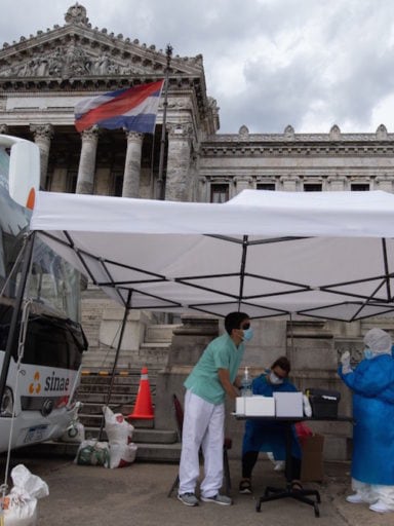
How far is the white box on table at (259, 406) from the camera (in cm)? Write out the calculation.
Endpoints: (239, 400), (274, 400)
Real size ≈ 34.4 cm
Size in the image = 274 − 239 = 35 px
Focal length ≈ 480 px
Distance = focal length × real size / size in the image = 480 × 34.4 / 35 = 471.8 cm
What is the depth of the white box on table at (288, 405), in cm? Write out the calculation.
Endpoints: (274, 405), (304, 405)
Real size ≈ 29.3 cm
Size in the image = 304 − 274 = 30 px
Distance = focal length × real size / size in the image = 480 × 29.3 / 30 = 468.8 cm
